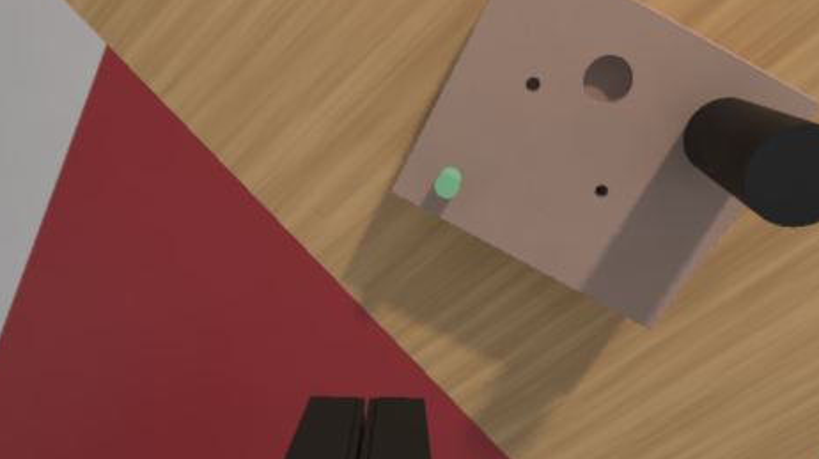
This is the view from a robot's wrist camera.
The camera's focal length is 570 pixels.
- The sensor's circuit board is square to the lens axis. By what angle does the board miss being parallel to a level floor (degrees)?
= 22
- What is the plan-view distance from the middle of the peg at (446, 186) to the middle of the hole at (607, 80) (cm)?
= 6.0
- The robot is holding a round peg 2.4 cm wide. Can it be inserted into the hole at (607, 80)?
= Nope.
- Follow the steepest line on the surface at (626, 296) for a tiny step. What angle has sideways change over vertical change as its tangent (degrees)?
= 90
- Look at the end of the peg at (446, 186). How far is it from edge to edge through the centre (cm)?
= 0.8
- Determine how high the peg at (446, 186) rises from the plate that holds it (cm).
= 1.0
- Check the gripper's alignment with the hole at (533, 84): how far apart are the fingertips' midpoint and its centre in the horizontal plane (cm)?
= 6.4
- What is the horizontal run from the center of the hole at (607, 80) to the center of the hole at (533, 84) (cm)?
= 2.3
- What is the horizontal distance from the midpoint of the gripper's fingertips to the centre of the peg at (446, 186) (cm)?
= 2.4
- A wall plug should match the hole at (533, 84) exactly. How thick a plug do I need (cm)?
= 0.5
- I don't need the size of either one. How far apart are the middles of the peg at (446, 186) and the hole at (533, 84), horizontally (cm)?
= 4.2
